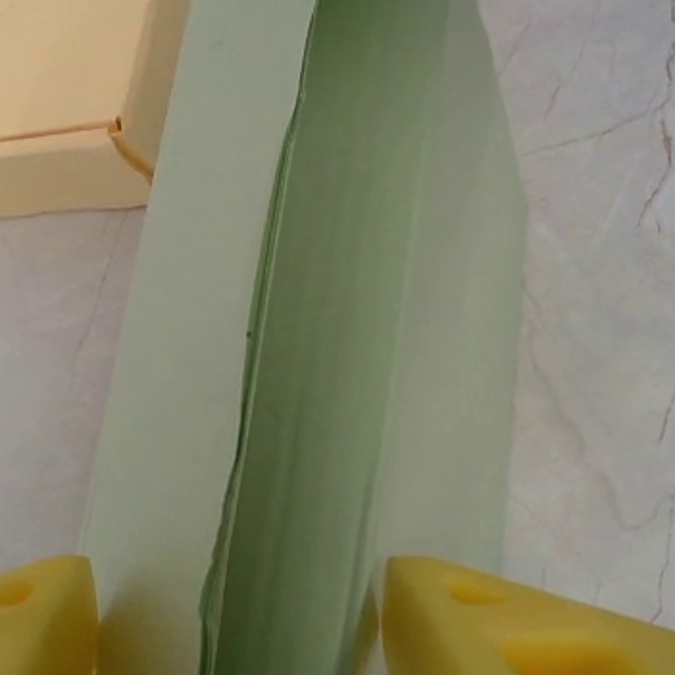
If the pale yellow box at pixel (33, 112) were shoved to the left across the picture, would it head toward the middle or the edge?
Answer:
the edge
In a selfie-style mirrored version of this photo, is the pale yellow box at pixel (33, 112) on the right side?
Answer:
yes
